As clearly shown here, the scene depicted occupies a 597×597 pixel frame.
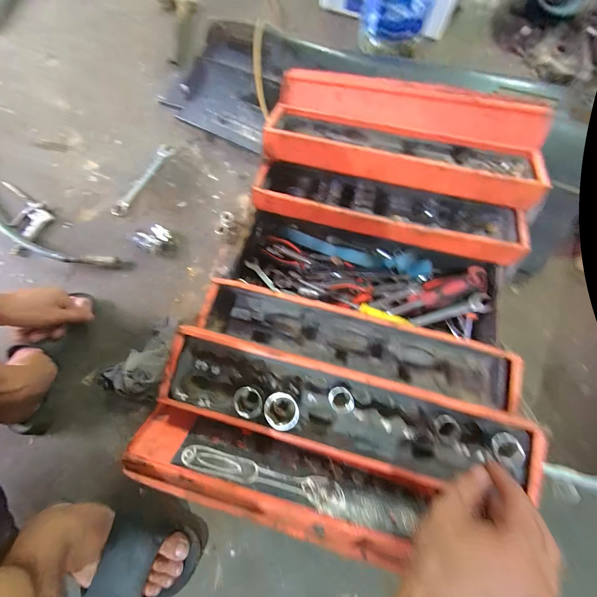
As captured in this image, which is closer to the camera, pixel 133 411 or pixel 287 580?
pixel 287 580

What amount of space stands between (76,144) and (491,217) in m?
0.989

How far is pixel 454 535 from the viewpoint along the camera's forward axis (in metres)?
0.225

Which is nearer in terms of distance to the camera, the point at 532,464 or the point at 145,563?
the point at 532,464

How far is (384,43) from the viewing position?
73.1 centimetres

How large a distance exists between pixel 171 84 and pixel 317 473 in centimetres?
100.0

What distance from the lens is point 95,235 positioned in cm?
62.6

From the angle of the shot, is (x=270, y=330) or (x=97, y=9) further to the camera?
(x=97, y=9)

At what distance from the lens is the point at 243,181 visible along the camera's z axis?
0.659 meters

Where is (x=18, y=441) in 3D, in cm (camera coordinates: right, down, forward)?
(-50.0, 25.7, 49.1)

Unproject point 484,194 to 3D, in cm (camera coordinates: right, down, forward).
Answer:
(31.9, -17.9, 47.2)

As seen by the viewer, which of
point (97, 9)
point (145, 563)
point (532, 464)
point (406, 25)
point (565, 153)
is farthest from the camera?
point (97, 9)

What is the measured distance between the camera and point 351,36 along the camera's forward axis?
0.990 metres

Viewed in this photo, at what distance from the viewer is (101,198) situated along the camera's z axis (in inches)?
26.04

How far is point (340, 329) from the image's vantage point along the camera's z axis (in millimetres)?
432

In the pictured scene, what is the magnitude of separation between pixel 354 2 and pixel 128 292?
1.060m

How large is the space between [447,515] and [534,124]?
0.628 m

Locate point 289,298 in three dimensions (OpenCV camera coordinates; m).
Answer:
(-0.014, 0.000, 0.416)

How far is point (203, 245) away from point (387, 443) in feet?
1.701

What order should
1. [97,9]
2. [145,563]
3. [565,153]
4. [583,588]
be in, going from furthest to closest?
[97,9], [565,153], [583,588], [145,563]

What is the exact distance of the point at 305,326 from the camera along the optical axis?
0.437 m

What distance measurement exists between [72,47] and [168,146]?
0.547 metres

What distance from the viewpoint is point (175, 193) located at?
2.172 feet
